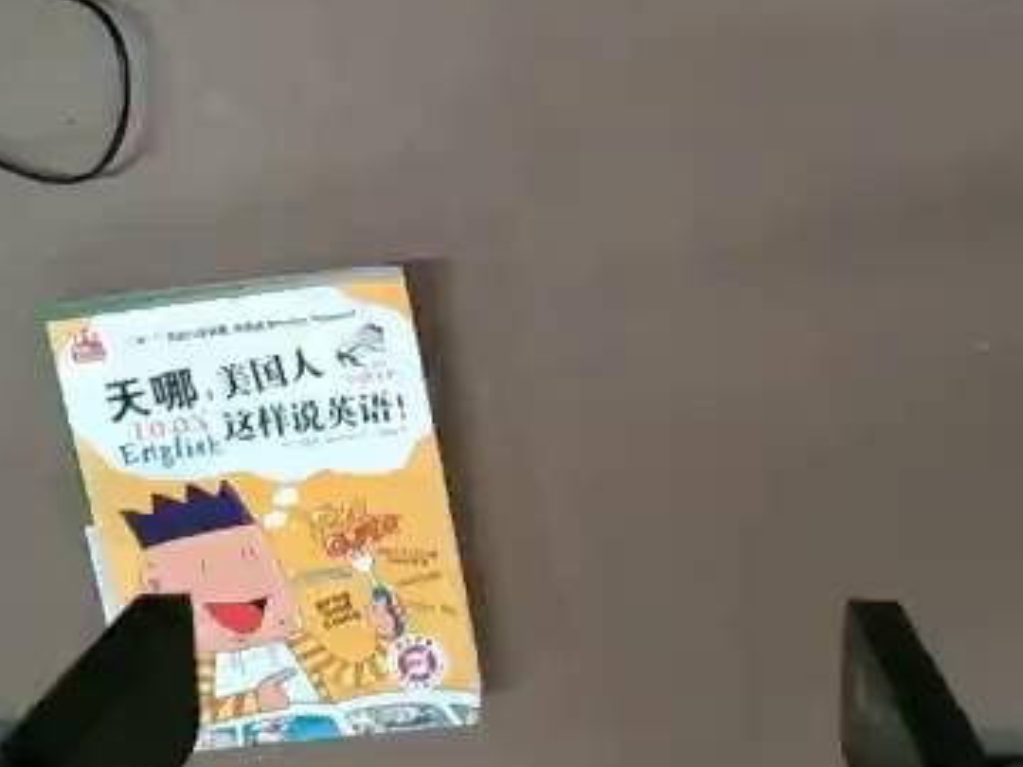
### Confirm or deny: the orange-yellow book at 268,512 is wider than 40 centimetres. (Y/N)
N

